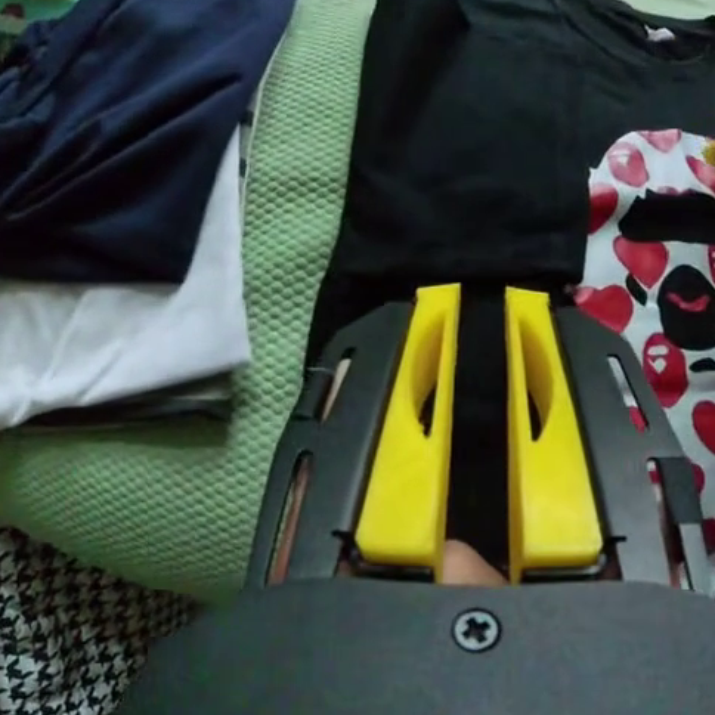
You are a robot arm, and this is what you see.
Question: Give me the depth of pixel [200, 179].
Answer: 0.255 m

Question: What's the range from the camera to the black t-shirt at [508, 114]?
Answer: 0.261 m

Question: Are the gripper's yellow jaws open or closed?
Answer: Open

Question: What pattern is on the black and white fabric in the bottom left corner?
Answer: Houndstooth

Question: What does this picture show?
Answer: A gripper with yellow jaws is held over a black t-shirt with a printed design, next to a pile of clothes on a green textured surface.

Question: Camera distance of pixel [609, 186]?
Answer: 0.238 m

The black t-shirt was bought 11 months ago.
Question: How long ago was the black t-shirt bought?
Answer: 11 months ago

